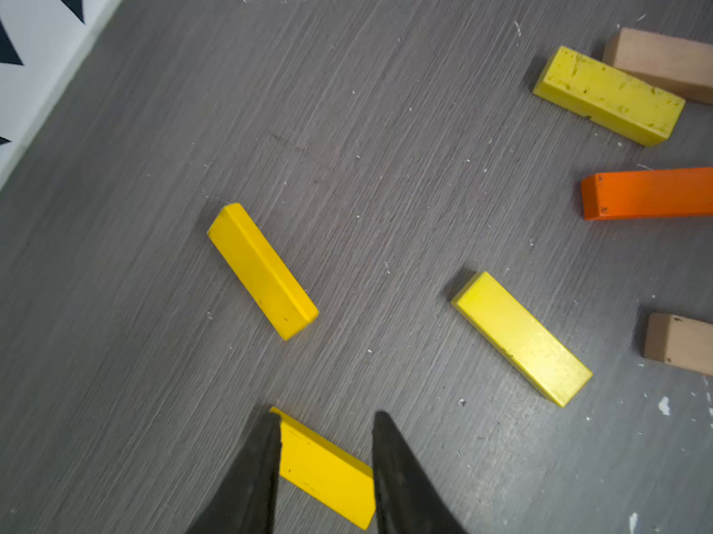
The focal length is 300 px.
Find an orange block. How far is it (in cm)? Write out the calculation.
Pixel: (626, 201)
Edges: (662, 170), (664, 217)
Size in pixels = √((664 − 662)² + (217 − 170)²) = 47 px
Actual size ≈ 3.0 cm
Depth = focal length × actual size / size in pixels = 300 × 3.0 / 47 = 19.1 cm
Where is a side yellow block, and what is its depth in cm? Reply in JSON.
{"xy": [596, 91], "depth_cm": 21.0}
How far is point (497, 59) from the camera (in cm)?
23.5
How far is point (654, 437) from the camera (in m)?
0.198
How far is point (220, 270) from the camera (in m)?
0.235
